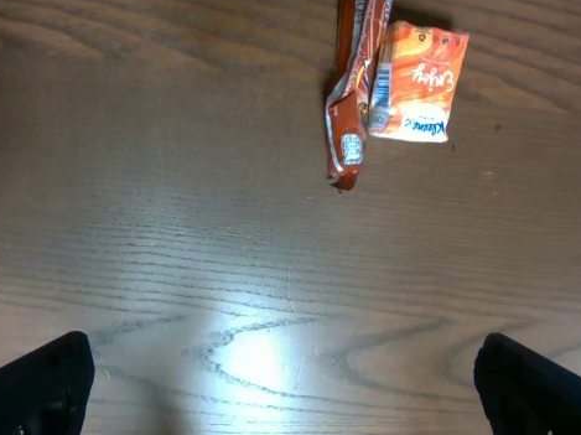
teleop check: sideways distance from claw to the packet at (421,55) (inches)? 3.5 in right.
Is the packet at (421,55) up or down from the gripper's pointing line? Up.
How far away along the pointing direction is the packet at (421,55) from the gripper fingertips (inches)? 8.0 in.
